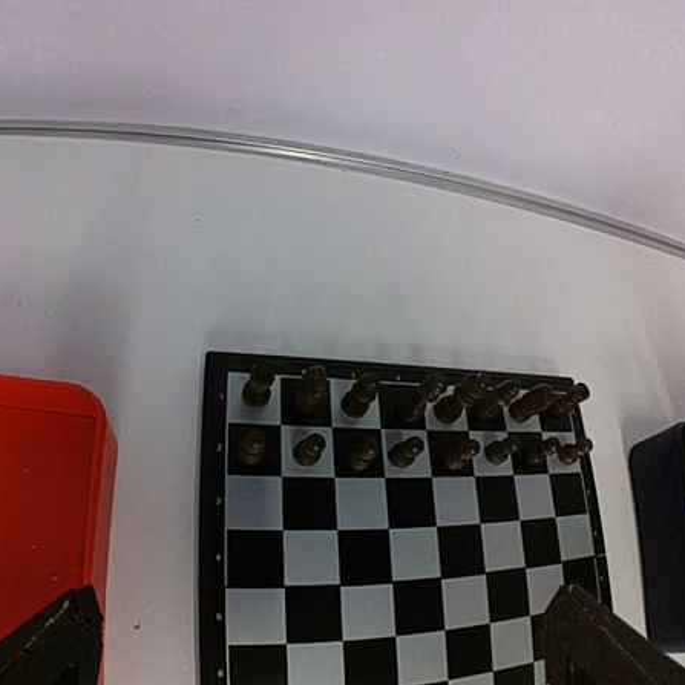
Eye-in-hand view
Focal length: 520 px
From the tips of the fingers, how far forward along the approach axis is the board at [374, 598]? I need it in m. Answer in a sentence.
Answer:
Along the gripper's pointing direction, the board at [374, 598] lies ahead of the fingertips by 0.130 m.
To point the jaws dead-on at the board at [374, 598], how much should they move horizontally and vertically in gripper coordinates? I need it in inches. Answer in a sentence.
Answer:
To line the gripper up with the board at [374, 598] in its own frame, it should move 1.1 in right and 6.1 in down.
